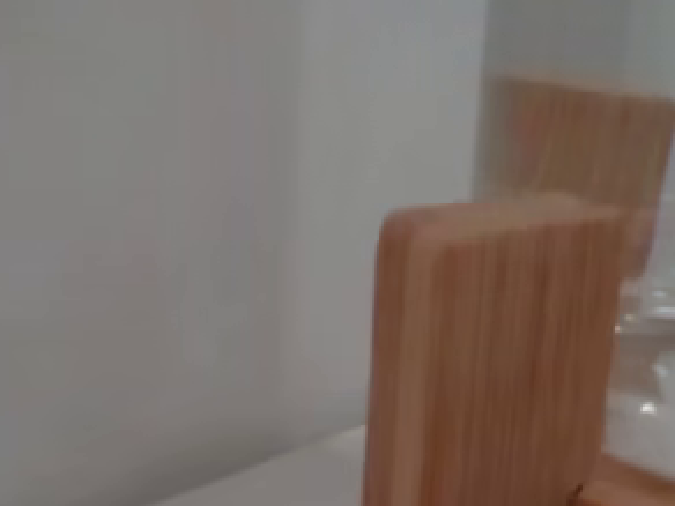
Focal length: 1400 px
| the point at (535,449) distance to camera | 188 mm |
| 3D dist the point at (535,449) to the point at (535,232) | 31 mm |
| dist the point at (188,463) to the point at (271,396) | 34 mm |
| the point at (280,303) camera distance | 427 mm |
